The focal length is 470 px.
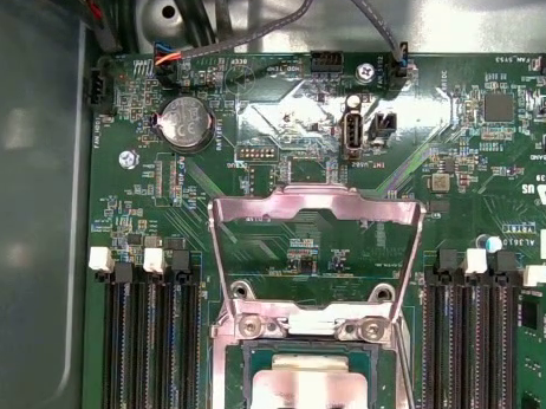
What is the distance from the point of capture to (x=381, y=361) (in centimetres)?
17.3

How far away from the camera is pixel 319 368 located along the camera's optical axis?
171 millimetres

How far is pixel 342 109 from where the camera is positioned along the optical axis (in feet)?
0.621

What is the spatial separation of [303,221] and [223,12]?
0.102 metres

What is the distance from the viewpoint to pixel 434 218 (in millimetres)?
181

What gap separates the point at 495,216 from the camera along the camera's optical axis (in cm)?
18.0

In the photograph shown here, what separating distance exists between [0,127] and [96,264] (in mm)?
56

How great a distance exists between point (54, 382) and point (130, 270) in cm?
5.2

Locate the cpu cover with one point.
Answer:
(316, 197)

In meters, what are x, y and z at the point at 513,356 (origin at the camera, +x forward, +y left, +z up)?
(0.168, -0.089, -0.056)

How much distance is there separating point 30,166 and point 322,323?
116mm

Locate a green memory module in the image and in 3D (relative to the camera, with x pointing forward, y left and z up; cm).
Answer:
(540, 396), at (15.0, -9.0, -6.4)

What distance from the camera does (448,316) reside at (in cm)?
17.3

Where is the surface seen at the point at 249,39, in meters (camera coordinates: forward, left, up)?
(0.173, 0.008, 0.059)

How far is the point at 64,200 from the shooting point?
0.179 m

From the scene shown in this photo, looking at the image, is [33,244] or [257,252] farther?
[257,252]

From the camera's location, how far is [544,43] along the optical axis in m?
0.201

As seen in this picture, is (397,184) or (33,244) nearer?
(33,244)
